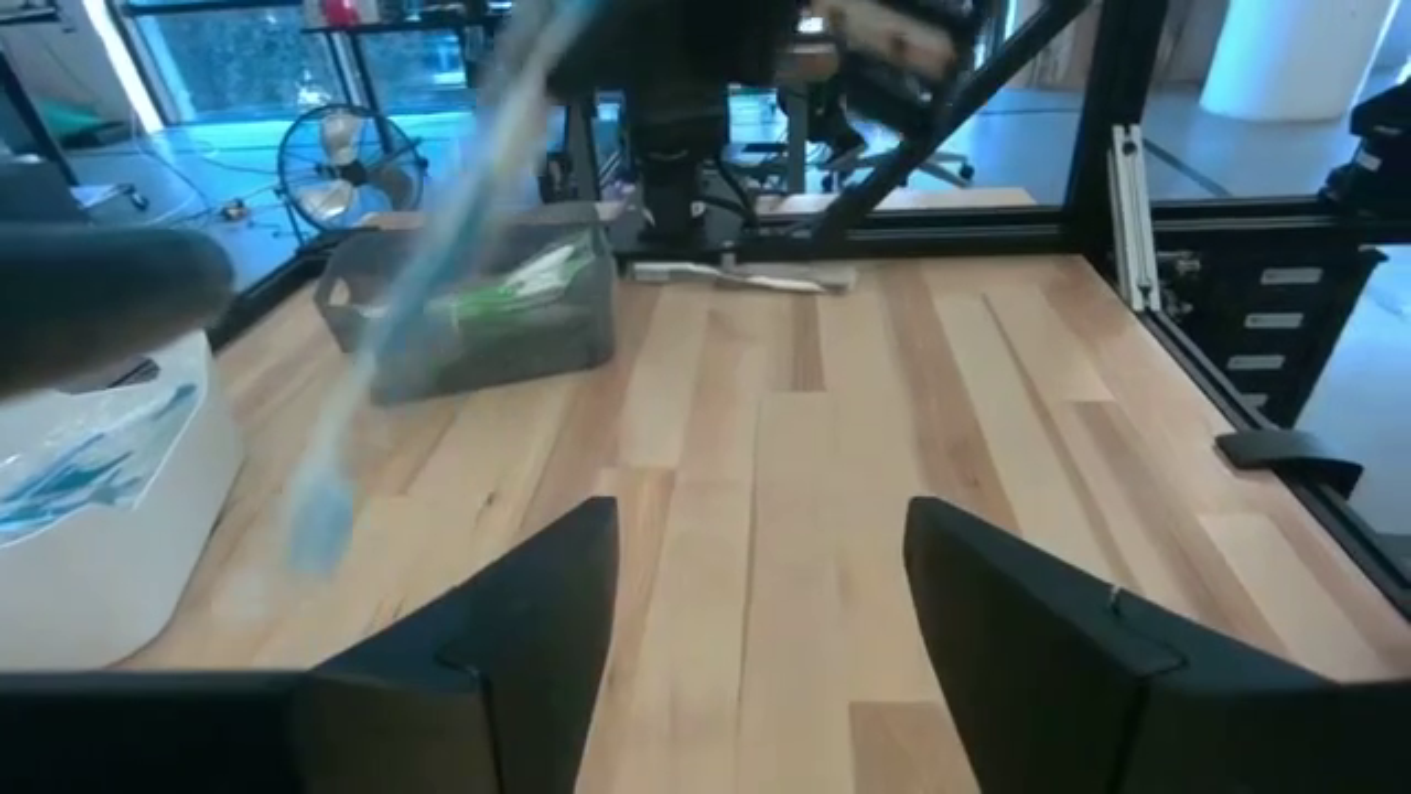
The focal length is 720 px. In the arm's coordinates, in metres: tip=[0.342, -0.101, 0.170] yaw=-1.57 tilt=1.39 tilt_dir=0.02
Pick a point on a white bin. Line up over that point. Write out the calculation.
White bin: at (95, 572)
Spot straight below the gripper: below the image
Gap right in the image ≈ -0.285 m
Gap up in the image ≈ 0.140 m
Image right, in the arm's axes = (cos(yaw), sin(yaw)) = (cos(-1.57), sin(-1.57)) = (0.001, -1.000)
Image up, in the arm's axes = (-sin(yaw), cos(yaw)) = (1.000, 0.001)
Move = gap right × image right + gap up × image up = -0.285 × (0.001, -1.000) + 0.140 × (1.000, 0.001) = (0.140, 0.285) m
Target = tip + move = (0.342, -0.101) + (0.140, 0.285) = (0.482, 0.184) m
Distance to move = √(0.140² + 0.285²) = 0.318 m
Lined up before moving (within 0.02 m)? 0.318 ≥ 0.02, so no
